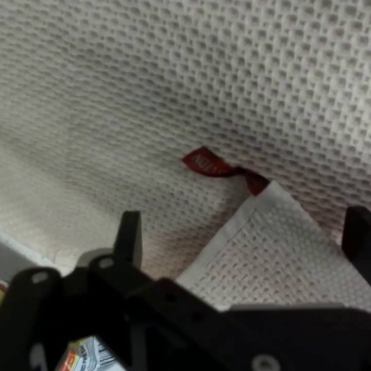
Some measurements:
What is the distance between the camera and pixel (253,86)? [mm] No need to be exact.
155

What is the distance between the camera and the small red tag located at (206,162)? [mm] No need to be exact.
179

What is the distance between the camera and pixel (234,139)? [mm] No need to be exact.
169

What is the distance between the camera and pixel (259,132)? [mm] No need to be exact.
164

What is the distance between the camera and pixel (190,135)? [mm] No need to be exact.
174

